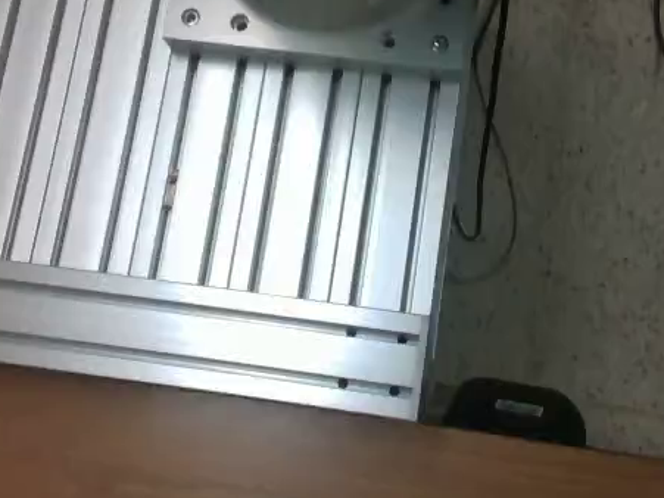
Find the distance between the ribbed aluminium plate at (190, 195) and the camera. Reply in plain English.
Its depth is about 0.55 m.
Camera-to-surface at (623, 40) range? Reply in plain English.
It's about 1.36 m away.
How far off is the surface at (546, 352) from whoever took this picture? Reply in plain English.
That's 1.29 m.
